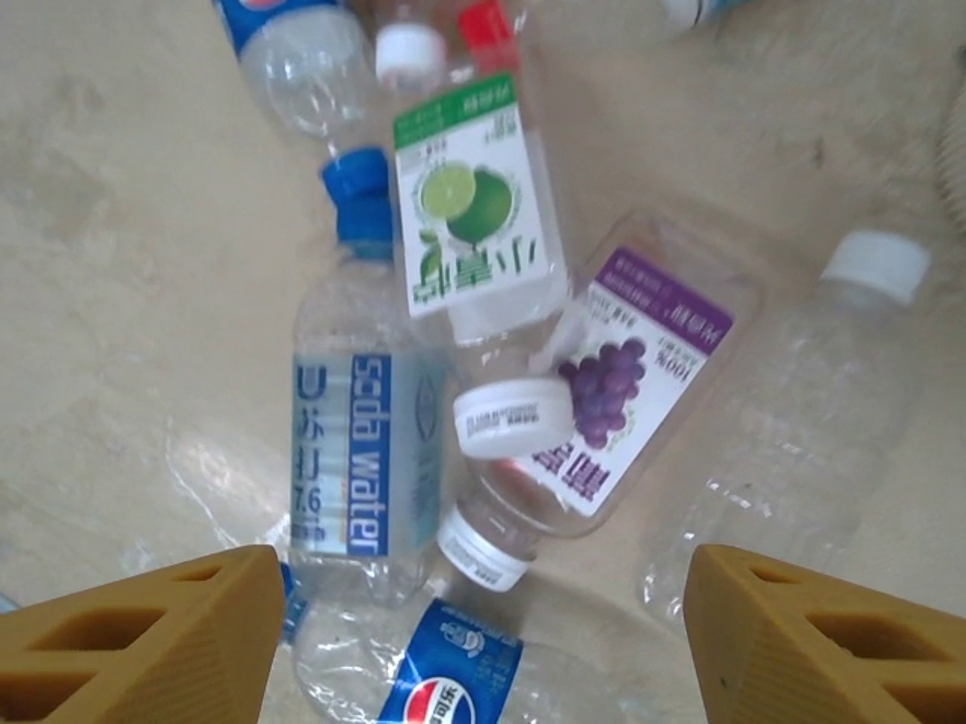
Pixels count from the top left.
Input: Which side of the green lime label at (474, 204), right or left from the camera's view, is nearer to the bottle at (796, 436) for a hand to reach in? Format: JSON
Output: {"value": "right"}
Input: Which would be the incorrect pick if the instruction was 'take the one on the right in this view', the purple label at (639, 282) or the green lime label at (474, 204)? Format: JSON
Output: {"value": "the green lime label"}
Input: If someone at the camera is told to take the leftmost of the two, which do they pick, the purple label at (639, 282) or the blue label at (458, 670)? Format: JSON
Output: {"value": "the blue label"}
Input: Is there more horizontal room between the bottle at (796, 436) and the right edge of the photo than between it and the left edge? Format: JSON
Output: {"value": "no"}
Input: If you rotated this photo by 180 degrees, would the blue label at (458, 670) be the lower of the two, compared with the bottle at (796, 436)? Format: JSON
Output: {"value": "no"}
